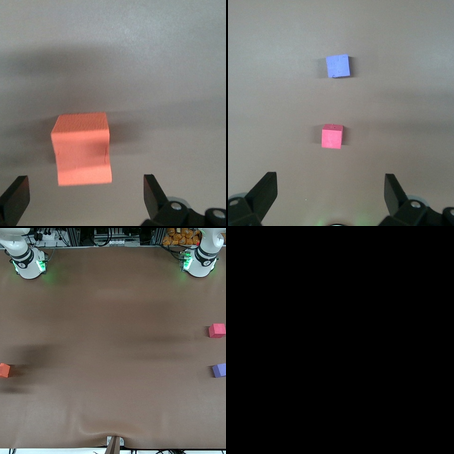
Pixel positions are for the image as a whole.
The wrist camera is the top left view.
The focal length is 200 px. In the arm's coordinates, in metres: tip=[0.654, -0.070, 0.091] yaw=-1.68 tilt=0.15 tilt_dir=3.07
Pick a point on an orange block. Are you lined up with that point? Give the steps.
Orange block: pixel (82, 149)
Where the gripper would land: (88, 152)
Gap right in the picture ≈ -0.007 m
Gap up in the picture ≈ 0.004 m
Picture right, in the arm's axes = (cos(yaw), sin(yaw)) = (cos(-1.68), sin(-1.68)) = (-0.109, -0.994)
Picture up, in the arm's axes = (-sin(yaw), cos(yaw)) = (0.994, -0.109)
Move = gap right * picture right + gap up * picture up = -0.007 * (-0.109, -0.994) + 0.004 * (0.994, -0.109) = (0.005, 0.007) m
Goal = tip + move = (0.654, -0.070) + (0.005, 0.007) = (0.659, -0.063) m
Distance to move = sqrt(0.005^2 + 0.007^2) = 0.009 m
Lined up (within 0.02 m)? 0.009 < 0.02, so yes
